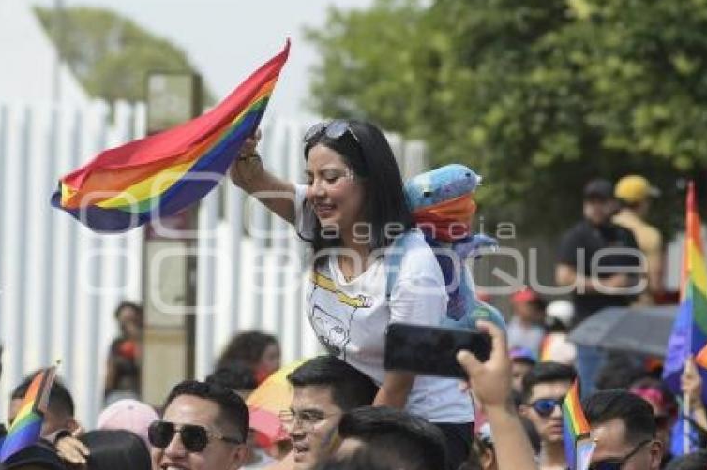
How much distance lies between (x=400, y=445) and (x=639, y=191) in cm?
1654

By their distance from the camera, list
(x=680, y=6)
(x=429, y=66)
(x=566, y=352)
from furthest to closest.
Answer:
(x=429, y=66), (x=680, y=6), (x=566, y=352)

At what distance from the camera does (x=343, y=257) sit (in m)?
12.4

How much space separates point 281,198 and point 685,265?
7.92 m

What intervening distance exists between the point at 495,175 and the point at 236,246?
1695 centimetres

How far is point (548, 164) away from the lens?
156 ft

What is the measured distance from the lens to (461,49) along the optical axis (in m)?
49.4

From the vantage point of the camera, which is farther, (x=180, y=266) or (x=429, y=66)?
(x=429, y=66)

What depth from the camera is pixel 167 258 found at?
2681cm

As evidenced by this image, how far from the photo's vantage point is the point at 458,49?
49.5 metres

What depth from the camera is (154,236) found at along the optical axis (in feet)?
89.0

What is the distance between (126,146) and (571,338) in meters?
10.6

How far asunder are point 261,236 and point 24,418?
1835 cm

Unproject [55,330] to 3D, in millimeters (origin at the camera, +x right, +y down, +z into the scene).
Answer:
(-2233, 721, 31463)

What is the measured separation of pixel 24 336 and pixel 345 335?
761 inches

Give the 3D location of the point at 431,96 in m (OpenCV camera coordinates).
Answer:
(0.99, -1.75, 53.13)

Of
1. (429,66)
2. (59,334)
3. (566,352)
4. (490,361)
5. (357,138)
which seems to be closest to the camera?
(490,361)

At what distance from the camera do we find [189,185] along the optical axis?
1377 centimetres

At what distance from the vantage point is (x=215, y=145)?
13437 millimetres

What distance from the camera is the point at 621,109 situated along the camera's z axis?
4466 centimetres

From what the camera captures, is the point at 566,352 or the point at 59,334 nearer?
the point at 566,352

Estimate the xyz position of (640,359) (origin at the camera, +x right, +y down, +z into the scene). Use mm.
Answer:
(1675, 724, 24456)
